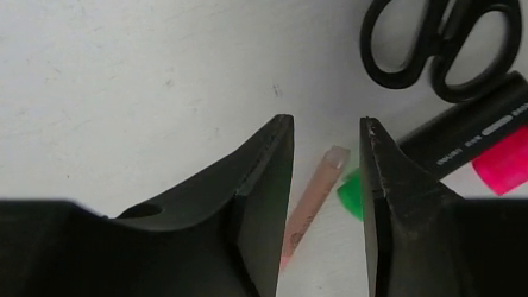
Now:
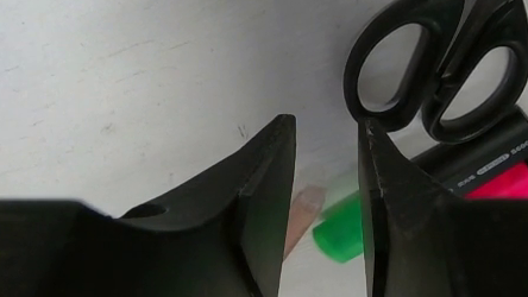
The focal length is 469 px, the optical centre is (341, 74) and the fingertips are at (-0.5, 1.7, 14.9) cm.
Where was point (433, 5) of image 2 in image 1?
out of view
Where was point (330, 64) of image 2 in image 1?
[348, 26]
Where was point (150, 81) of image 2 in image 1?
[201, 42]
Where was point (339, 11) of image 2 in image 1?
out of view
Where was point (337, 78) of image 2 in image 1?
[355, 40]
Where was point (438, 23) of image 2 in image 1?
out of view
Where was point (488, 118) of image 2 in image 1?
[489, 80]
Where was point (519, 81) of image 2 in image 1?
[513, 43]
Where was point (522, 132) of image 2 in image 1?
[522, 94]
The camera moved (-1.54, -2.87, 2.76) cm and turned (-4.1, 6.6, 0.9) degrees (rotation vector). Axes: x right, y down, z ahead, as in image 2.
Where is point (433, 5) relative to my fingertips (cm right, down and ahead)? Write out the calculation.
In image 1: out of view, so can't triangulate
Estimated depth ≈ 14.2 cm
Right of the camera = (x − centre x) × depth / focal length = (433 − 341) × 14.2 / 469 = 2.8 cm
Down from the camera = (y − centre y) × depth / focal length = (5 − 74) × 14.2 / 469 = -2.1 cm
From the fingertips = (right, down, depth) − fingertips = (2.8, -2.1, 14.2) − (-0.5, 1.7, 14.9) = (3.3, -3.8, -0.7) cm
Would the fingertips close on that exact spot? no
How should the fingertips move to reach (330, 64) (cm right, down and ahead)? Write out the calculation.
In image 1: (348, 26)
Lens distortion: small
Without the rotation = (348, 26) rotated by (4.1, -6.6, -0.9) degrees = (293, -8)
Parallax in y = -8 − 64 = -72 px
Pixels from centre = -8 − 74 = -82 px
Depth = (focal length × move down − pixels from centre × move ahead) / parallax = (469 × (-2.87) − (-82) × 2.76) / (-72) = (-1346.03 − (-226.32)) / (-72) = -1119.71 / (-72) = 15.6 cm
Right of the camera = (x − centre x) × depth / focal length = (330 − 341) × 15.6 / 469 = -0.4 cm
Down from the camera = (y − centre y) × depth / focal length = (64 − 74) × 15.6 / 469 = -0.3 cm
From the fingertips = (right, down, depth) − fingertips = (-0.4, -0.3, 15.6) − (-0.5, 1.7, 14.9) = (0.1, -2.0, 0.7) cm
Would the fingertips close on that exact spot? no
